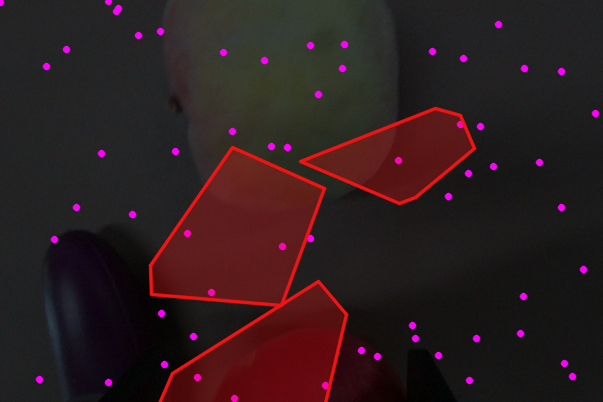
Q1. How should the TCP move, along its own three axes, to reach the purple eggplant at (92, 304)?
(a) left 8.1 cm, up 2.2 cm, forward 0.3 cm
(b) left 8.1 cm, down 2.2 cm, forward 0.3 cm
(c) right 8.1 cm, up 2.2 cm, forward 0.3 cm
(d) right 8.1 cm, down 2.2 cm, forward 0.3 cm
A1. (a)

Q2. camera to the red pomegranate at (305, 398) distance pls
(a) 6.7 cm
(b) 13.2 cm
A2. (b)

